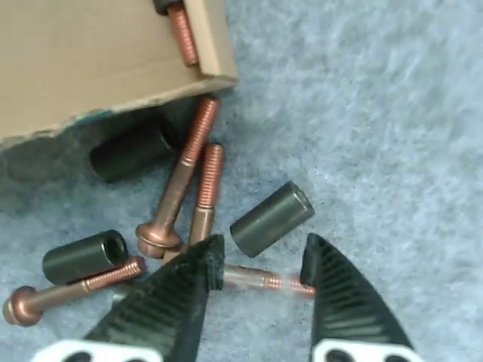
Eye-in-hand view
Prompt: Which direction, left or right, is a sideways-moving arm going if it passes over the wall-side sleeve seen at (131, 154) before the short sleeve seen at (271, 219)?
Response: right

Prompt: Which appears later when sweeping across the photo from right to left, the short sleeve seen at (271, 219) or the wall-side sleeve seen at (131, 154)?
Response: the wall-side sleeve

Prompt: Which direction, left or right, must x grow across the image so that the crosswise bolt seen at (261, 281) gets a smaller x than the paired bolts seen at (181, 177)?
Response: left

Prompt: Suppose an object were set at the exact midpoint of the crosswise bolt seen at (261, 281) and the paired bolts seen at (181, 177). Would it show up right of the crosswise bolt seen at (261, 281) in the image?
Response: no

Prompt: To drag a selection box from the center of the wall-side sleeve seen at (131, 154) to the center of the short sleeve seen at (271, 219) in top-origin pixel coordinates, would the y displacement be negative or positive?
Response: positive

